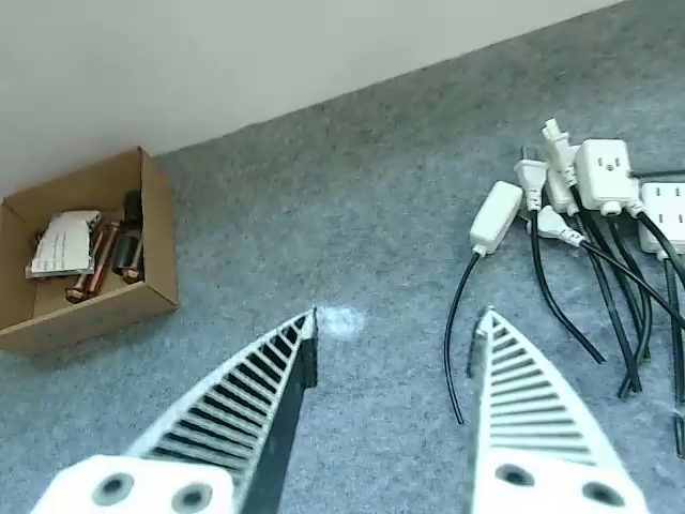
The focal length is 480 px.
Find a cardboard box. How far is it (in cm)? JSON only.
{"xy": [86, 268], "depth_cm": 46.2}
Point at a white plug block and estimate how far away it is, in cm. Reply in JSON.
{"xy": [495, 220], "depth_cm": 37.7}
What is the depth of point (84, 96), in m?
0.470
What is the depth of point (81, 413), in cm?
43.8
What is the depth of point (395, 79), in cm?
52.8
